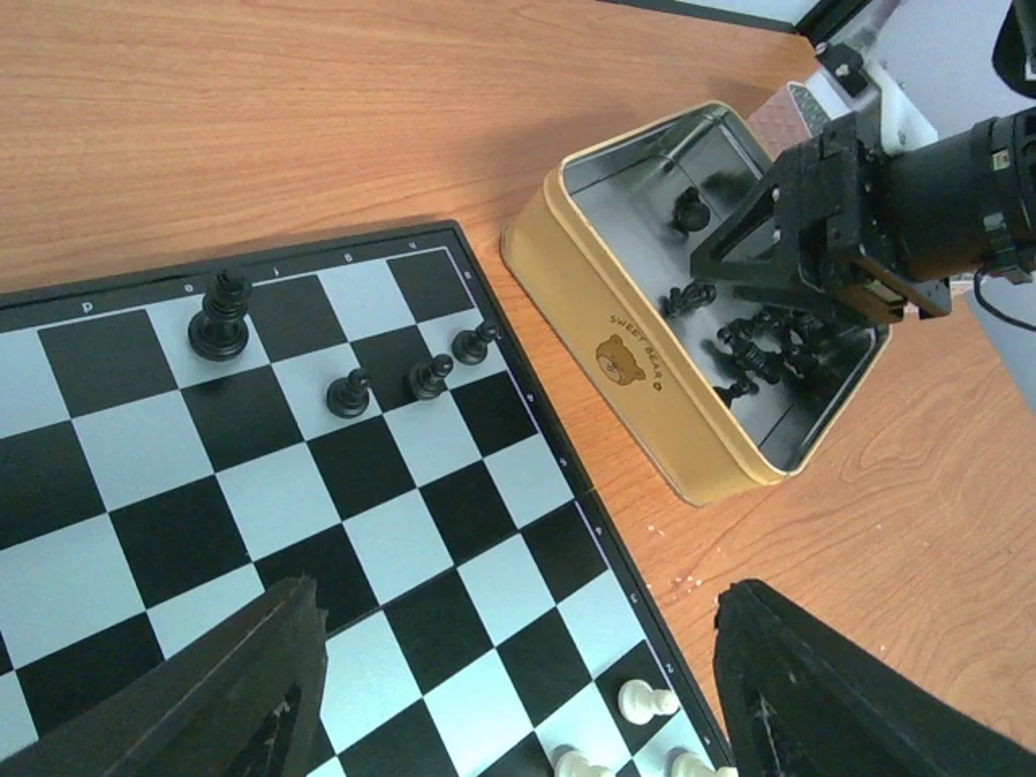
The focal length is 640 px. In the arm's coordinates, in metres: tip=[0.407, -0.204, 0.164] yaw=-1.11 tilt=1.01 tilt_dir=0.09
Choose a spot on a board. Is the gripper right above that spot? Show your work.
Board: at (174, 481)
Where the gripper would land: (315, 670)
Error right in the picture: about -0.053 m
Error up in the picture: about 0.053 m
Picture right, in the arm's axes = (cos(yaw), sin(yaw)) = (cos(-1.11), sin(-1.11)) = (0.445, -0.896)
Picture up, in the arm's axes = (-sin(yaw), cos(yaw)) = (0.896, 0.445)
Move = error right * picture right + error up * picture up = -0.053 * (0.445, -0.896) + 0.053 * (0.896, 0.445) = (0.024, 0.071) m
Target = tip + move = (0.407, -0.204) + (0.024, 0.071) = (0.431, -0.133) m
Distance to move = sqrt(0.024^2 + 0.071^2) = 0.075 m
Lined up (within 0.02 m)? 0.075 >= 0.02, so no
